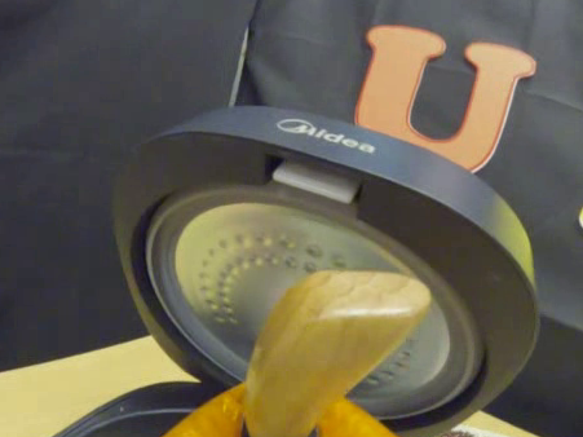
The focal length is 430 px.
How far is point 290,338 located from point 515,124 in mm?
717

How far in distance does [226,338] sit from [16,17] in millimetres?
947

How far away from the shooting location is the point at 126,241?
0.22m

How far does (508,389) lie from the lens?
625 mm

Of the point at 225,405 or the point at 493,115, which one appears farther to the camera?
the point at 493,115

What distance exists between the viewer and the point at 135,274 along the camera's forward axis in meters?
0.23

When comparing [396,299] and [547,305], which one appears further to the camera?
[547,305]

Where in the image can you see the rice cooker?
[330, 256]

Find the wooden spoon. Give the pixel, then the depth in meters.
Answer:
(323,352), 0.085 meters

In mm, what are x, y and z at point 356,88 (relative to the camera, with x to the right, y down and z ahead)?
(129, -290, 777)

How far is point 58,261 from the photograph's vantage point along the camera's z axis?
87.7 centimetres

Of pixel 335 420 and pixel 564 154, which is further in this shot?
pixel 564 154

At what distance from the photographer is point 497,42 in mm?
641

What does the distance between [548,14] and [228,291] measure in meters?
0.80

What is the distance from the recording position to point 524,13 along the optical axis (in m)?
0.61

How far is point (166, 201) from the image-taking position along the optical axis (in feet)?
0.62

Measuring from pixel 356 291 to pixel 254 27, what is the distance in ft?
3.19

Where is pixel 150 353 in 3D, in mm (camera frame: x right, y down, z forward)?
(-209, 230, 567)

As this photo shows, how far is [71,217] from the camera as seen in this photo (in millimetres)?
843
